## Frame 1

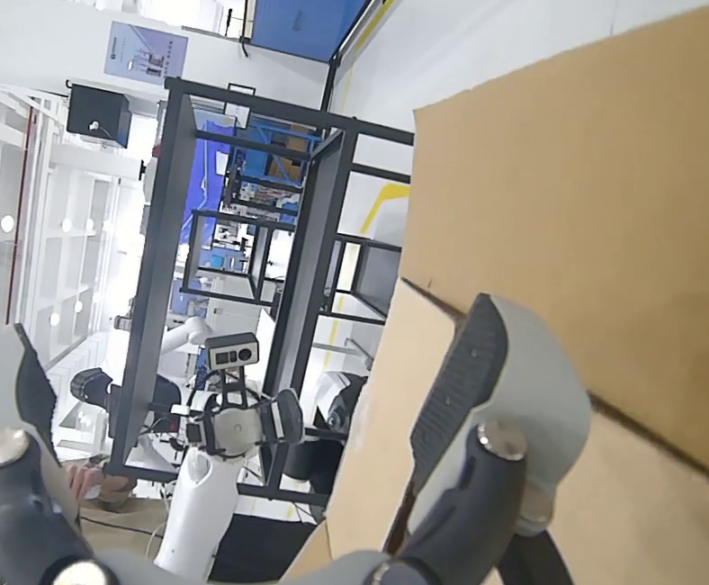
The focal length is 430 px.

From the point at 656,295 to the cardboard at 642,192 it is thirty millimetres.
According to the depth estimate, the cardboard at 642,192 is one hundred forty-two millimetres from the camera.
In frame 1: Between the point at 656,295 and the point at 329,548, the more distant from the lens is the point at 329,548.
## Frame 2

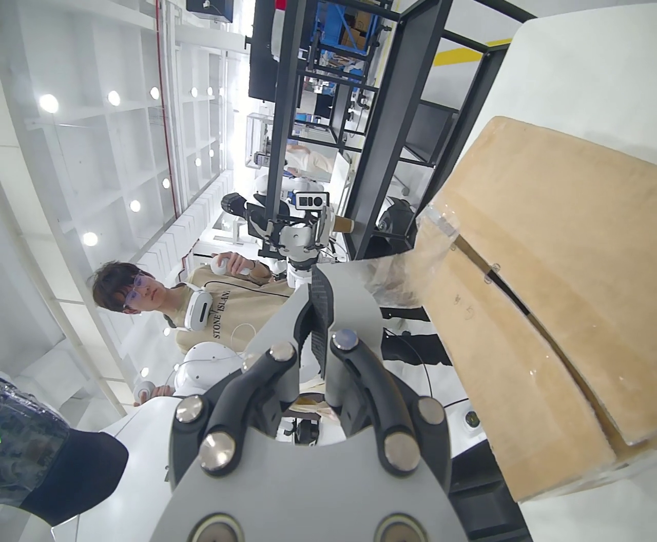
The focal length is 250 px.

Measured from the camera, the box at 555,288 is one hundred seventy-seven millimetres away.
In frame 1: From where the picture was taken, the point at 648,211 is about one hundred forty-one millimetres away.
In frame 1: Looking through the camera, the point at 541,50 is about one thousand five hundred sixty-one millimetres away.
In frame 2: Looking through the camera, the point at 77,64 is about three thousand one hundred six millimetres away.
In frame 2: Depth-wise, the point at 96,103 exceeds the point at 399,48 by two thousand eight hundred twenty-six millimetres.
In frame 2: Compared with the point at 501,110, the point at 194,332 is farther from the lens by five hundred fourteen millimetres.
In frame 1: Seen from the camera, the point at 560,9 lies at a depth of one thousand four hundred ninety-nine millimetres.
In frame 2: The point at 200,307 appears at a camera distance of nine hundred thirty-eight millimetres.
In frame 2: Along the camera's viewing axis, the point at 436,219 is three hundred twenty-seven millimetres out.
